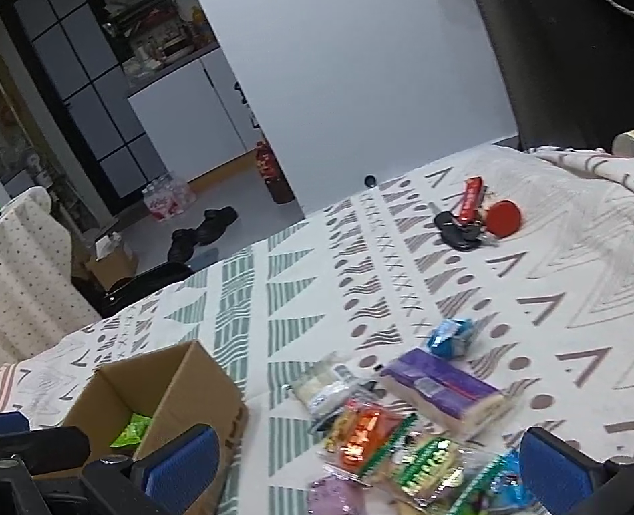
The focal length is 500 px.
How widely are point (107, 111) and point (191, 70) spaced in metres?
0.94

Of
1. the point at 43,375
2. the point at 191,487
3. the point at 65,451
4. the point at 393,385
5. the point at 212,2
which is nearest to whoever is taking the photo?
the point at 191,487

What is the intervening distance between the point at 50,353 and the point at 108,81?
9.239ft

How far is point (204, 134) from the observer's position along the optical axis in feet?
9.44

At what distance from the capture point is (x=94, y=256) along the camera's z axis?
240.7cm

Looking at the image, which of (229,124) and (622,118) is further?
(229,124)

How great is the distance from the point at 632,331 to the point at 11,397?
1011 mm

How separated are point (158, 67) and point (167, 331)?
96.07 inches

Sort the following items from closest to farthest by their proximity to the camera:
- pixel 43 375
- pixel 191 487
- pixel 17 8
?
pixel 191 487 → pixel 43 375 → pixel 17 8

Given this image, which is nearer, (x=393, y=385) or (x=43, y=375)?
(x=393, y=385)

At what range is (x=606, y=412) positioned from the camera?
0.30 m

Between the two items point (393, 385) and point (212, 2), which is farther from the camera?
point (212, 2)

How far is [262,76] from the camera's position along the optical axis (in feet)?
5.18

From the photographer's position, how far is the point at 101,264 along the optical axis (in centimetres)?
225.3

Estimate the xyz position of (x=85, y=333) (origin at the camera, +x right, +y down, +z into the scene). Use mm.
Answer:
(-443, 133, 868)

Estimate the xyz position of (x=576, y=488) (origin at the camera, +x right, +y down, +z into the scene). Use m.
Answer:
(0.055, 0.049, 0.087)

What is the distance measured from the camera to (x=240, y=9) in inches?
57.60

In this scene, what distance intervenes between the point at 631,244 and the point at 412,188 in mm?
382

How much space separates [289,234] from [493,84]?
1201 millimetres

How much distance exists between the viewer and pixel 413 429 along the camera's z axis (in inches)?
12.88

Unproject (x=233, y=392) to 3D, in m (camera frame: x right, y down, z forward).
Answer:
(-0.081, 0.127, 0.459)

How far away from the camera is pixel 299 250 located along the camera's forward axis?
0.74 meters

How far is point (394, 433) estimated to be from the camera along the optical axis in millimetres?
336
